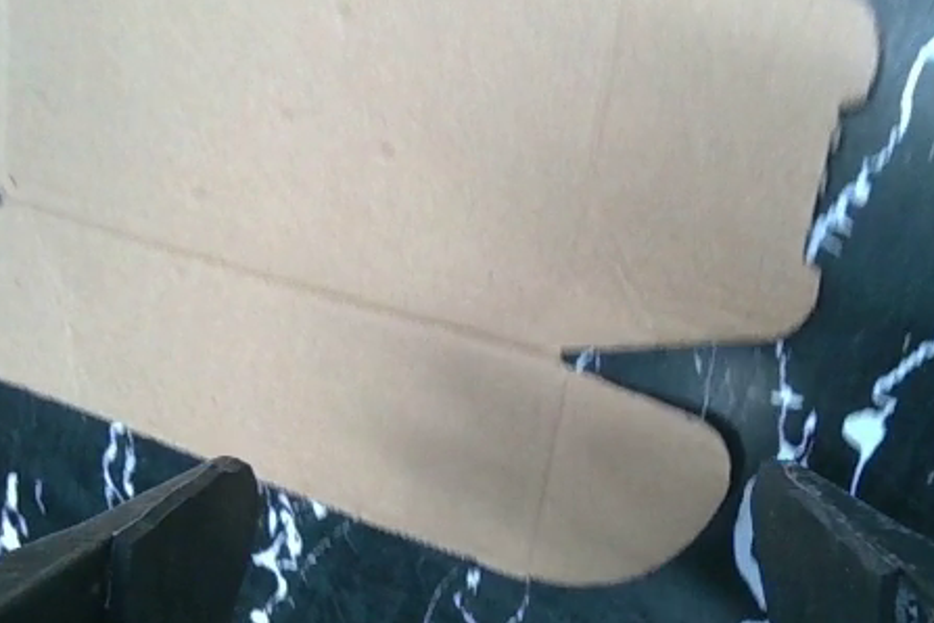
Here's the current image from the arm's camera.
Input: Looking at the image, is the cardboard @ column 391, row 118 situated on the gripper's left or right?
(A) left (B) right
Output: A
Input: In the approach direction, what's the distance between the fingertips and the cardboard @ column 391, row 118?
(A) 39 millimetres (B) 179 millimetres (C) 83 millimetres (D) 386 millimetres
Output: C
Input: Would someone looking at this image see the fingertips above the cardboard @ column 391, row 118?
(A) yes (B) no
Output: B
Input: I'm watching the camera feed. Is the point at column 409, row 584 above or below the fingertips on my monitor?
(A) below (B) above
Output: A
